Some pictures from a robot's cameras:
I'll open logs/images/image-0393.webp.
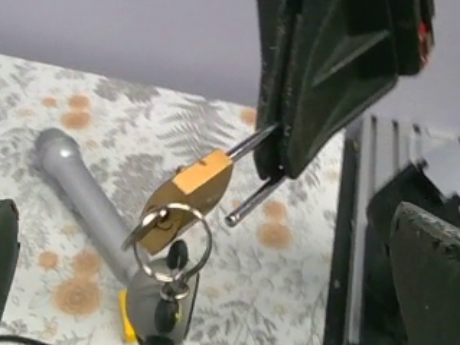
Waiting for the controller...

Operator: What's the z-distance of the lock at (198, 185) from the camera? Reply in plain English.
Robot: 18 centimeters, roughly.
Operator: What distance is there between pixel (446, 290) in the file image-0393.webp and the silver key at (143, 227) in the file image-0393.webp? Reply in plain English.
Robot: Straight line: 9 centimeters.
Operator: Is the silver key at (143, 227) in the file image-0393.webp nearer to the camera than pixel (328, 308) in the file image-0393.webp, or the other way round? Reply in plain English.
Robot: The silver key at (143, 227) in the file image-0393.webp is closer.
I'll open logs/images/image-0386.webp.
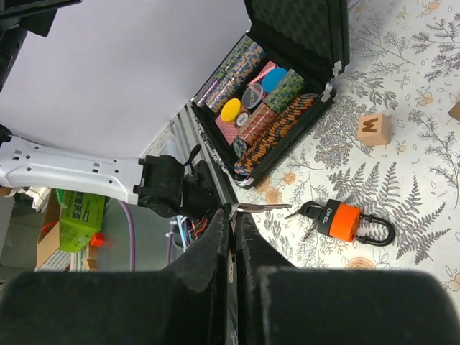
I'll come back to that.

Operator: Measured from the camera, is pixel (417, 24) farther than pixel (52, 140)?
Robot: no
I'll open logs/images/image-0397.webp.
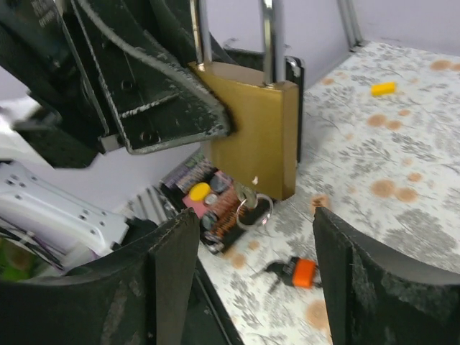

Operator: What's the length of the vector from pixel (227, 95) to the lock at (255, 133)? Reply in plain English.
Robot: roughly 2 centimeters
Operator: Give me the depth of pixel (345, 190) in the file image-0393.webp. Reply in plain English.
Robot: About 76 centimeters.
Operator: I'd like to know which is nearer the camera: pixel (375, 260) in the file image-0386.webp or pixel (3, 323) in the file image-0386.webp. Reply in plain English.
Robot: Pixel (3, 323) in the file image-0386.webp is nearer the lens.
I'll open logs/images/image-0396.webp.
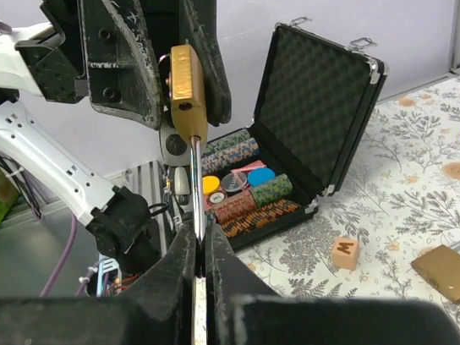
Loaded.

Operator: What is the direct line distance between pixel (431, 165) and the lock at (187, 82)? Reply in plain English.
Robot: Close to 60 centimeters.
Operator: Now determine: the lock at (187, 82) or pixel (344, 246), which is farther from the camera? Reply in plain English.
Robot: Pixel (344, 246) is more distant.
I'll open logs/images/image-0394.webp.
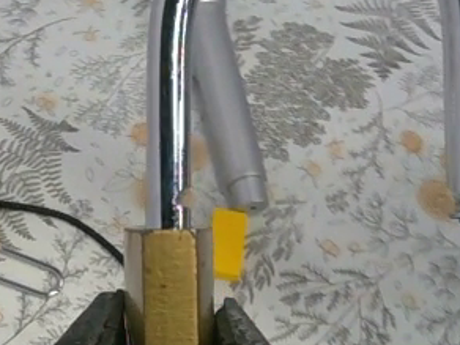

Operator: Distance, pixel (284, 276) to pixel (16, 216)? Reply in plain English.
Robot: My estimate is 20 centimeters.
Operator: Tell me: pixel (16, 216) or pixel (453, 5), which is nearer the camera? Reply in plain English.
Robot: Pixel (453, 5), by the look of it.
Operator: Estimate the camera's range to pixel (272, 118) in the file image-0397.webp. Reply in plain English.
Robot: Its depth is about 12 centimeters.
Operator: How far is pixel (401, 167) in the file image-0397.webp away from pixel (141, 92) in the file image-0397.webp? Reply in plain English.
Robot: Close to 50 centimeters.
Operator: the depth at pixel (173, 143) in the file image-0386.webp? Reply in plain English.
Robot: Maybe 76 centimeters.
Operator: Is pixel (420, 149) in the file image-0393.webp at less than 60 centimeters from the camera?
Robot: no
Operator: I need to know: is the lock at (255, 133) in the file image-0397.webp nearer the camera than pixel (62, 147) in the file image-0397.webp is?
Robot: yes
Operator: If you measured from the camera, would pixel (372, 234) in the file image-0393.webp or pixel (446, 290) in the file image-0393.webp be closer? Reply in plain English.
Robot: Pixel (446, 290) in the file image-0393.webp.
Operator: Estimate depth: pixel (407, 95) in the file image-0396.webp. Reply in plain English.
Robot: About 79 centimeters from the camera.
